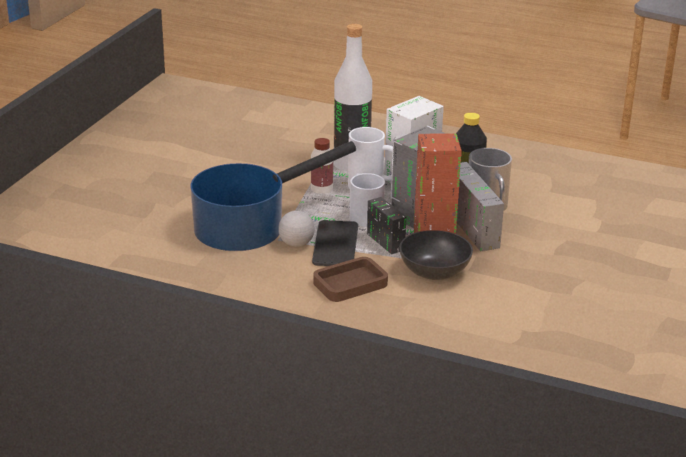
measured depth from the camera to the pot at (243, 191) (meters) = 2.48
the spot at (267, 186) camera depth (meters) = 2.46
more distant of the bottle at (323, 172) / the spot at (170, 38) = spot at (170, 38)
